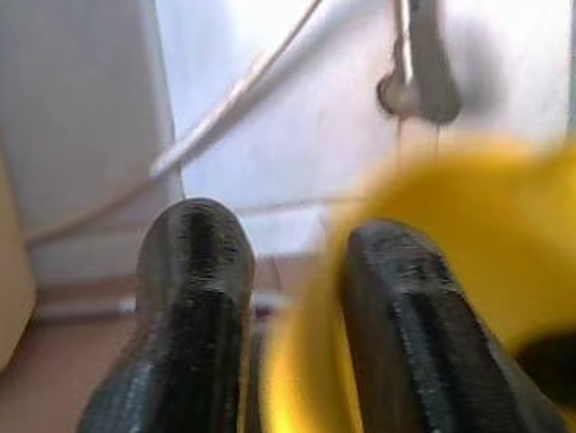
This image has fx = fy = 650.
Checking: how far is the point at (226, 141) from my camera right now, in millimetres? 459 millimetres
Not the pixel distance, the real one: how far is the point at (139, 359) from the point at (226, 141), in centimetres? 40.0 centimetres
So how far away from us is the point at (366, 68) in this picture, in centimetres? 45.9 centimetres
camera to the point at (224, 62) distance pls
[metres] 0.444 metres
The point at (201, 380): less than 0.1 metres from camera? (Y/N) Y
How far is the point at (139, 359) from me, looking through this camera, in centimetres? 6.6 centimetres
